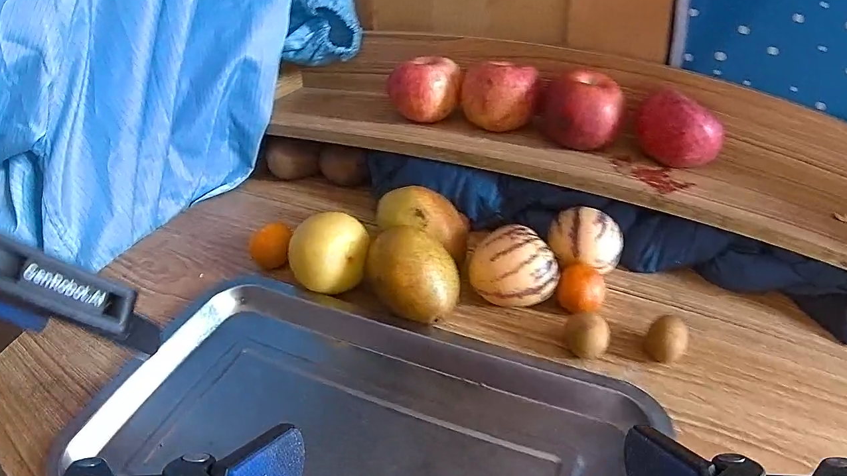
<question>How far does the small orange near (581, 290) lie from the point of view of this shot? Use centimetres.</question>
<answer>30.3 centimetres.</answer>
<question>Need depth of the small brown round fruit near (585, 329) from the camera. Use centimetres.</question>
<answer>27.7 centimetres.</answer>
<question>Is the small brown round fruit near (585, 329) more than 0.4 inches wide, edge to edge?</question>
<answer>Yes.</answer>
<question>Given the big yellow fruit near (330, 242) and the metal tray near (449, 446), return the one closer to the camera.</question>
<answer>The metal tray.</answer>
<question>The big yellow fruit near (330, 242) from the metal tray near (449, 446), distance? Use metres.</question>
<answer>0.144 metres.</answer>
